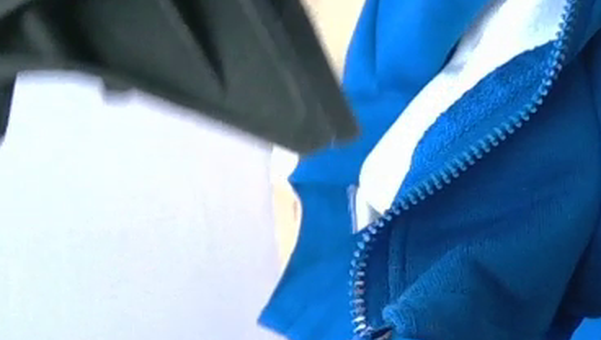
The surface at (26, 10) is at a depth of 241 mm.
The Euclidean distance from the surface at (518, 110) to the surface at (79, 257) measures 686 mm.
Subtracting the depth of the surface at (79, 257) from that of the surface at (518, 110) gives -614 mm.
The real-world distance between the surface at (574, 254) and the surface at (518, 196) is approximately 21 mm.
